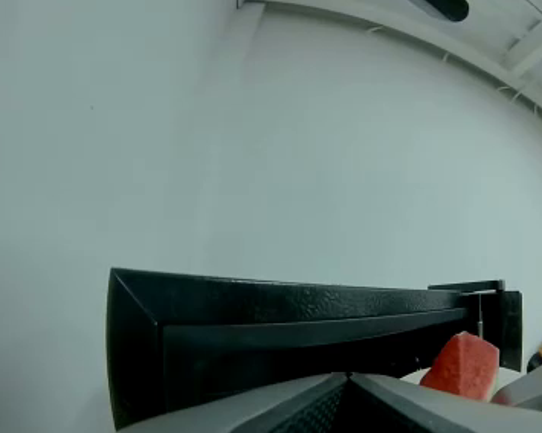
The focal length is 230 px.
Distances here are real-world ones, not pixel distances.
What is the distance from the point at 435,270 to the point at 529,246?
767 mm

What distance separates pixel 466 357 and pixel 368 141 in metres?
1.08

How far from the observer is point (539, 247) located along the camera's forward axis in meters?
0.79

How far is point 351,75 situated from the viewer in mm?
1142

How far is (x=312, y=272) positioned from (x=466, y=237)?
0.80 metres

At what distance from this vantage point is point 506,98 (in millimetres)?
1109

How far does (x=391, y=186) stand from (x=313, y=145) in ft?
1.30

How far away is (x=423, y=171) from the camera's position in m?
0.96

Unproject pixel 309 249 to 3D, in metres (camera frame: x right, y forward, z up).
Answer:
(0.146, 0.891, -0.127)

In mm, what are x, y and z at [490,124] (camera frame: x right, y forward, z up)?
(1354, 1041, 694)

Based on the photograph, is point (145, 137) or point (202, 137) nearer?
point (145, 137)

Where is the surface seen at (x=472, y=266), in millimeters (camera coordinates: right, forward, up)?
(962, 815, -215)

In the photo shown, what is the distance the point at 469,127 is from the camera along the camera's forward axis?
3.399 ft

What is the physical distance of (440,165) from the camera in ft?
3.18

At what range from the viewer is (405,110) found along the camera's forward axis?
42.11 inches

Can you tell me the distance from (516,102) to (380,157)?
4.943 feet

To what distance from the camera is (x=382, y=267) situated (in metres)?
0.85

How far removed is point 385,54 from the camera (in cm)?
120.5

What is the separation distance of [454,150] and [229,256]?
4.116ft
